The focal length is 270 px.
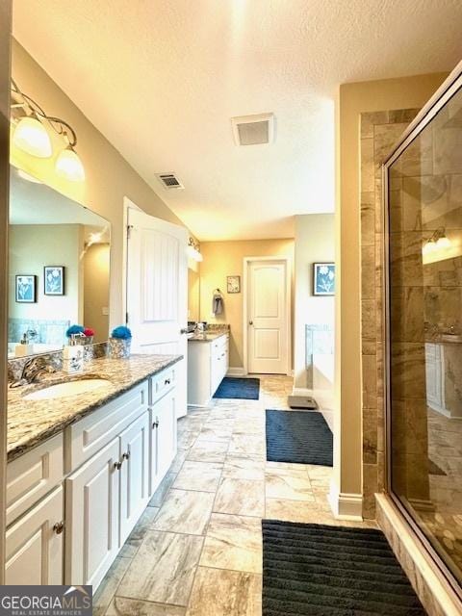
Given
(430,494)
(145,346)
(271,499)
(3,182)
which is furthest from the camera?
(145,346)

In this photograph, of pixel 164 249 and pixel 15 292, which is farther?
pixel 164 249

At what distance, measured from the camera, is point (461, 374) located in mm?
1605

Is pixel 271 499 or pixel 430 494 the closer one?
pixel 430 494

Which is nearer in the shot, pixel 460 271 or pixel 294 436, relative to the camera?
pixel 460 271

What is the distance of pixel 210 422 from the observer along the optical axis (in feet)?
9.65

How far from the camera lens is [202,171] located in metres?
2.56

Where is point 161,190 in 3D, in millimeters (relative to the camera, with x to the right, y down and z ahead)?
(-754, -1274, 2953)

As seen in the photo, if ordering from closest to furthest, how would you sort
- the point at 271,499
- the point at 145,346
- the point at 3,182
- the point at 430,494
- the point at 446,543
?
the point at 3,182, the point at 446,543, the point at 430,494, the point at 271,499, the point at 145,346

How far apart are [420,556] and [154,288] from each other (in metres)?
2.45

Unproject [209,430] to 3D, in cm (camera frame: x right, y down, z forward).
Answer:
(-22, 122, 273)

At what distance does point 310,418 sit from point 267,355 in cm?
210

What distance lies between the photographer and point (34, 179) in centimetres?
140

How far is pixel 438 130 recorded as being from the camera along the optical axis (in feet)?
4.52

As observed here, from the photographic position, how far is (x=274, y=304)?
5062 mm

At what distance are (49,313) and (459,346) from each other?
235 cm

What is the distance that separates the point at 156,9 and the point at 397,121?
135 centimetres

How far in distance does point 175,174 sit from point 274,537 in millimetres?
2838

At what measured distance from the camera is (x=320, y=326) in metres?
3.73

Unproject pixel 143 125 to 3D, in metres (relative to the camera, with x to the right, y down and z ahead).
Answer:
(-0.61, -1.27, 1.91)

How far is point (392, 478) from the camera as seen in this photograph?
59.1 inches

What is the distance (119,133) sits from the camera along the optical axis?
6.54 feet

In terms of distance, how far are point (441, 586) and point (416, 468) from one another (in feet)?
1.81
